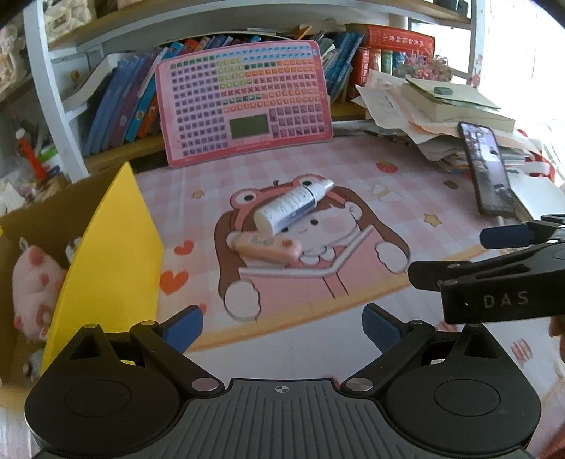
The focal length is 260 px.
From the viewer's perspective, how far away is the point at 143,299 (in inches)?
8.23

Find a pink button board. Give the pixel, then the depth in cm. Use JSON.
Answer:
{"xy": [244, 102], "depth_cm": 42.4}

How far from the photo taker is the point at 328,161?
42.0cm

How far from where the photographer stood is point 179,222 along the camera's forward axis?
12.91 inches

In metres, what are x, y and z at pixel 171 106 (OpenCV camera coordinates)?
(-0.202, -0.248, 0.397)

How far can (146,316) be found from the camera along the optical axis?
205 mm

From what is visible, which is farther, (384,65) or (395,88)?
(384,65)

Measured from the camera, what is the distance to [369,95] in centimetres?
44.9

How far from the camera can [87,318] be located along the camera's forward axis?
0.119 metres

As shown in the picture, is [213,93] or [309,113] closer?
[213,93]

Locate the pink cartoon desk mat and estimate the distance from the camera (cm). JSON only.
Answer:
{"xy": [318, 275], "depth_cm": 25.5}

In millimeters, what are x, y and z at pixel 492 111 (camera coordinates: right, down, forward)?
(380, -244, 324)

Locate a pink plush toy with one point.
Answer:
[34, 282]

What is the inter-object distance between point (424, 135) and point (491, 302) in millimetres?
340

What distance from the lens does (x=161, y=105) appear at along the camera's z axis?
0.392m

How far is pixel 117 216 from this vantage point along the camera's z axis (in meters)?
0.184

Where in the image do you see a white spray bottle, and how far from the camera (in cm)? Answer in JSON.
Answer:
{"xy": [293, 206], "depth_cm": 29.1}

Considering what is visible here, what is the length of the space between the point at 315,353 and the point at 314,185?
0.201 m

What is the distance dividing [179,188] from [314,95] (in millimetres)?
299

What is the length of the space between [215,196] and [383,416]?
1.163 ft

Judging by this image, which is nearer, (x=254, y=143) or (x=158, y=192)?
(x=158, y=192)
